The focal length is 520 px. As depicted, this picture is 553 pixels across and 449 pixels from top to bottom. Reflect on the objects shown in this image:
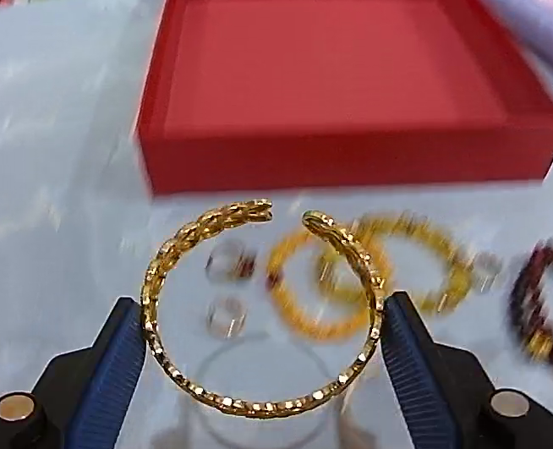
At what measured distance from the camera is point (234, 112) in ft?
1.111

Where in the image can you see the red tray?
(347,157)

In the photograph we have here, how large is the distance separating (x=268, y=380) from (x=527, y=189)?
19.5 centimetres

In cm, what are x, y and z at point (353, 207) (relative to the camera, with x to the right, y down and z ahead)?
(4.3, -0.9, 28.8)

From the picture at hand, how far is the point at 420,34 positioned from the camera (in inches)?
16.04

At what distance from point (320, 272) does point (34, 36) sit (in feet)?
1.082

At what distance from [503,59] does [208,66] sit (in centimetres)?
21.8

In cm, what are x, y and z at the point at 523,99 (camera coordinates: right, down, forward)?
(16.6, -8.0, 31.3)

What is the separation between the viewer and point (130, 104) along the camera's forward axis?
34.8cm

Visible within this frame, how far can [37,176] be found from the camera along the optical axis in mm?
305

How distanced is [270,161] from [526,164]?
154 mm

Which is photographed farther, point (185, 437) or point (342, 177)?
point (342, 177)

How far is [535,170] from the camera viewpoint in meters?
0.289

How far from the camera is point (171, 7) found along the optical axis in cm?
36.0

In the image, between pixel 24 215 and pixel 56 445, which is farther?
pixel 24 215

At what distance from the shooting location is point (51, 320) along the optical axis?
0.791 feet

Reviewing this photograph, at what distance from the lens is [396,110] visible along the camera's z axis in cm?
34.2

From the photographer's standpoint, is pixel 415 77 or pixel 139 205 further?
pixel 415 77
